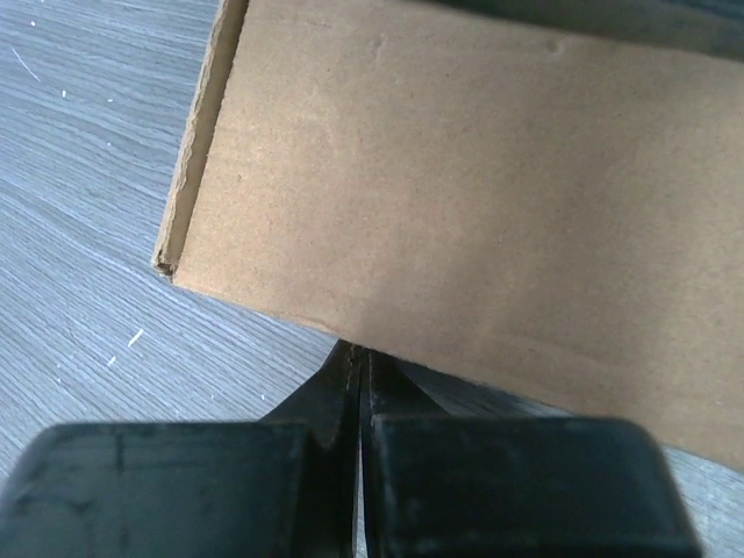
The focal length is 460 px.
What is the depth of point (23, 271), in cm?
23.0
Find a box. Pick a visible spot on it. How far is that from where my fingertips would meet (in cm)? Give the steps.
Where the fingertips would meet: pixel (359, 339), depth ≈ 14.9 cm
Box: pixel (496, 204), depth ≈ 8.8 cm
Ahead = object depth − fingertip depth = 8.8 − 14.9 = -6.1 cm
Right of the fingertips ≈ 2.7 cm
Down from the fingertips ≈ -3.3 cm
Distance = √(ahead² + right² + down²) = √((-6.1)² + 2.7² + (-3.3)²) = 7.4 cm
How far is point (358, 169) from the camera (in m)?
0.094
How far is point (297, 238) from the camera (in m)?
0.098
